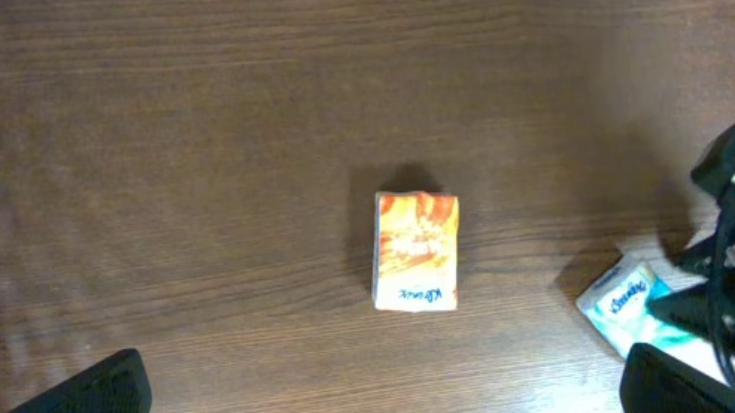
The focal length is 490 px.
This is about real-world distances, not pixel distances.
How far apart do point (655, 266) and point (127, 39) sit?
40.2 centimetres

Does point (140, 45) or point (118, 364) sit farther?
point (140, 45)

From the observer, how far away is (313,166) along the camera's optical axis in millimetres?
332

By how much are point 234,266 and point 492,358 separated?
0.634 feet

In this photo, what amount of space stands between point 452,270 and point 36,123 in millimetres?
286

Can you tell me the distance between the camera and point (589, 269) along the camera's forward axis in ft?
1.133

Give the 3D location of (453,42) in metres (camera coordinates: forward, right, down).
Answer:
(0.332, 0.060, -0.114)

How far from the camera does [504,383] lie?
347 mm

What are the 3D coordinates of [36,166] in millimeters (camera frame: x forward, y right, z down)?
(323, -215, -26)

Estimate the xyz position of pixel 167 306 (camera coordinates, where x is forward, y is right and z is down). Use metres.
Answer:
(0.332, -0.134, 0.067)

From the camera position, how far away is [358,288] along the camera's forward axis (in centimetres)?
33.8

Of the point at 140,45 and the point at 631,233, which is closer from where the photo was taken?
the point at 140,45

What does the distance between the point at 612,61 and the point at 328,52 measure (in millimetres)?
202

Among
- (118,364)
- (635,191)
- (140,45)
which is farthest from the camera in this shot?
(635,191)

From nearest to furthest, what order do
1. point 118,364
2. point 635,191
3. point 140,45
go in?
1. point 118,364
2. point 140,45
3. point 635,191

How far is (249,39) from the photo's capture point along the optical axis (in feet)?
1.067

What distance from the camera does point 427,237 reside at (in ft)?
1.005

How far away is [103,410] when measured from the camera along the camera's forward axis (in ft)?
0.273

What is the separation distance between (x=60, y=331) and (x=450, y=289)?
0.260 m

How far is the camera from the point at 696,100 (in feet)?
1.126

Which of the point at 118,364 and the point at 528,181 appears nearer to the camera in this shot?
the point at 118,364

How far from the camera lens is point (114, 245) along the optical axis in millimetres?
328

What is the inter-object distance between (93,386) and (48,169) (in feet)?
0.976
